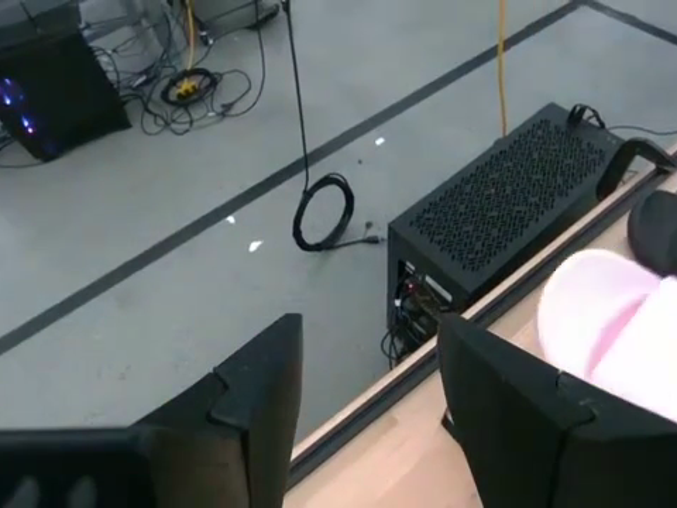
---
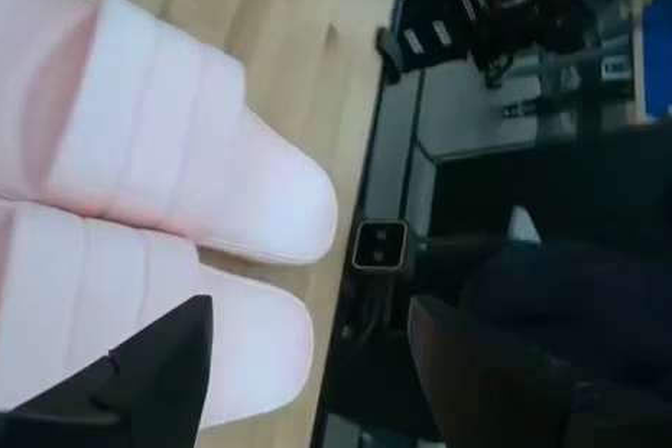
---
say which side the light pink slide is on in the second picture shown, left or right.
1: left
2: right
1
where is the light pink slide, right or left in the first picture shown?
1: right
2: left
1
